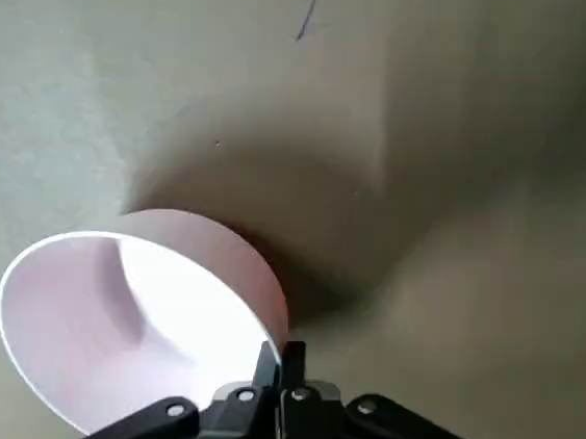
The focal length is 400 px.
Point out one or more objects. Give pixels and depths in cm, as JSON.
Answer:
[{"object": "bowl", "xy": [131, 319], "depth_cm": 20.3}]

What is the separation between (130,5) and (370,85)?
3.57 inches

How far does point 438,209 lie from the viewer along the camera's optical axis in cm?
17.0

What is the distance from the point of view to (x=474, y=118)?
15.0 cm

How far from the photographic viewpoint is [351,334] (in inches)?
8.26

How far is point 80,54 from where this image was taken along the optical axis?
15.6cm

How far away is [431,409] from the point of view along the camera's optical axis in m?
0.232

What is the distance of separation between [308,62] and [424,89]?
0.044 m

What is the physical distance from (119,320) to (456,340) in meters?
0.169

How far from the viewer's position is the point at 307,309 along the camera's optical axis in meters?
0.205

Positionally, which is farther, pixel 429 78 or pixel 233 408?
pixel 429 78

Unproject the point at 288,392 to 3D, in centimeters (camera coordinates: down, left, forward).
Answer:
(4.8, 0.1, 11.0)

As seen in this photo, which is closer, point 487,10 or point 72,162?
point 487,10

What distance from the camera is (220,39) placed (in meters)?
0.147

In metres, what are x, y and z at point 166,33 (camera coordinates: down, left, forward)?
(-0.068, 0.046, 0.148)

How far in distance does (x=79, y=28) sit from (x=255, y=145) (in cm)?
7.7

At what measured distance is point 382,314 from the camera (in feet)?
0.660
